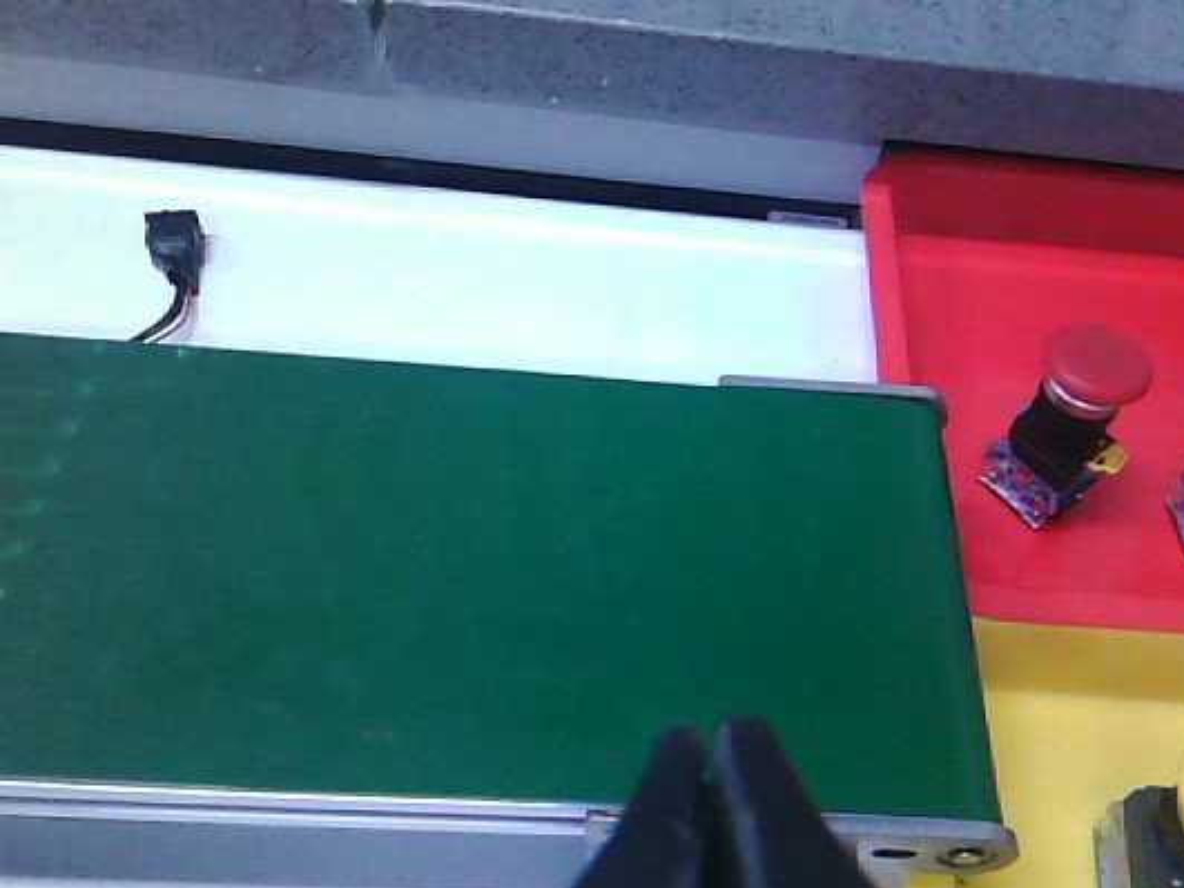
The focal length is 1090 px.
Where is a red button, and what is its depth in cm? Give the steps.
Location: (1098, 362)
Edges: (1046, 365), (1151, 365)
Size in the image = 1151 - 1046 = 105 px
Actual size ≈ 3.6 cm
Distance = focal length * actual size / size in the image = 1090 * 3.6 / 105 = 37.4 cm
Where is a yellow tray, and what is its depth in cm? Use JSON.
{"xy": [1098, 708], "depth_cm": 38.3}
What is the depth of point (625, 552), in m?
0.33
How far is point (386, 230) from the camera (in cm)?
49.9
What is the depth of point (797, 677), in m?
0.31
